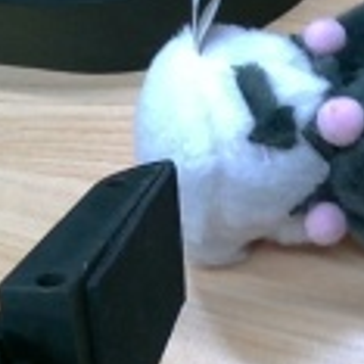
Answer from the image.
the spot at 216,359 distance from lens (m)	0.16
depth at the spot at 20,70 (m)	0.28
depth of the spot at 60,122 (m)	0.25
